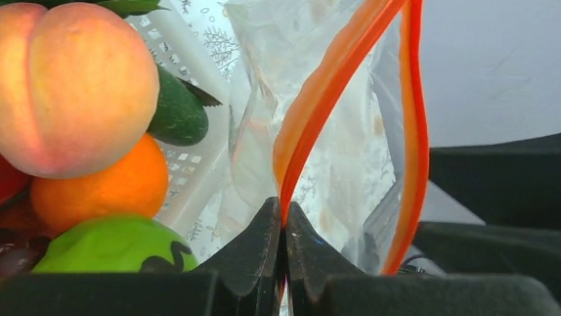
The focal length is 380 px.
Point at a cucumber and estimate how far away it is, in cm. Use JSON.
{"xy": [180, 122], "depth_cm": 25.7}
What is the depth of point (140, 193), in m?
0.217
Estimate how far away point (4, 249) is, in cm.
19.5
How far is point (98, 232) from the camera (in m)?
0.163
